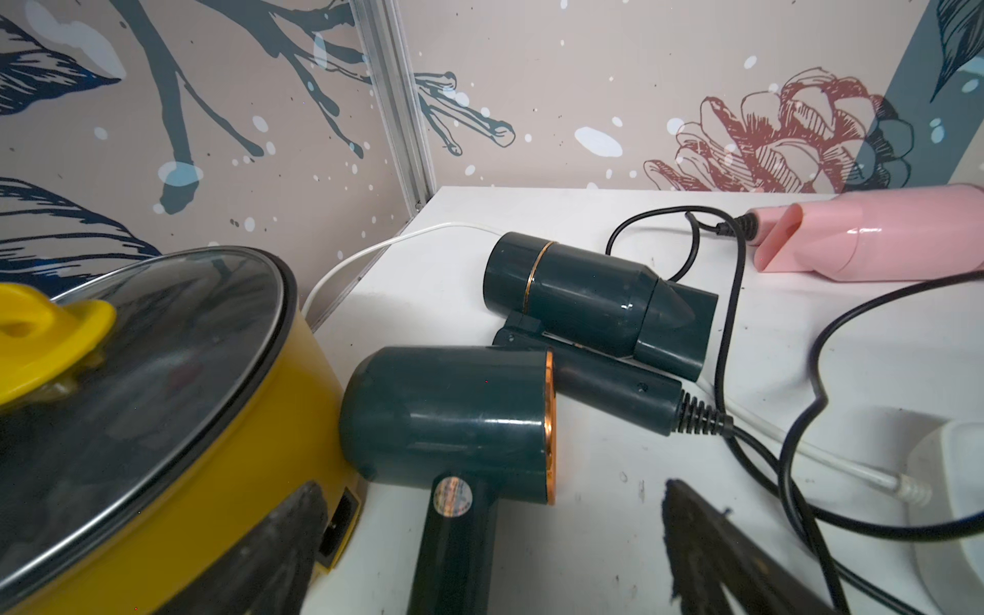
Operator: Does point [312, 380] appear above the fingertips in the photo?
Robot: Yes.
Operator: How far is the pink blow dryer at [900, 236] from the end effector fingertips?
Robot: 0.337 m.
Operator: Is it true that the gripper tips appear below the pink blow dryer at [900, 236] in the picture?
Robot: Yes.
